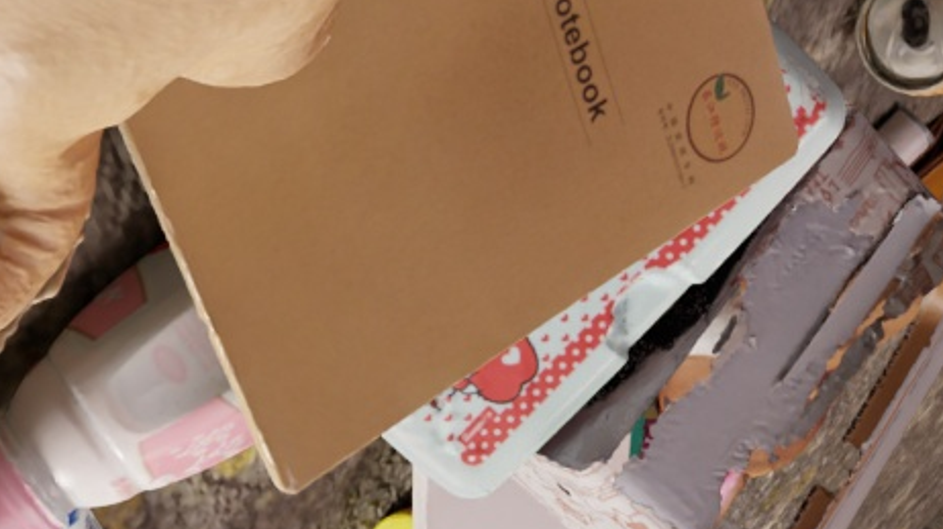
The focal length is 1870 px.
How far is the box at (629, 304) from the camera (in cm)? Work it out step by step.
Edges: (823, 71), (426, 477)
True size ≈ 20.1 cm
Size in the image = √((823 - 426)² + (477 - 71)²) = 568 px
Depth = focal length · true size / size in the image = 1870 · 20.1 / 568 = 66.2 cm
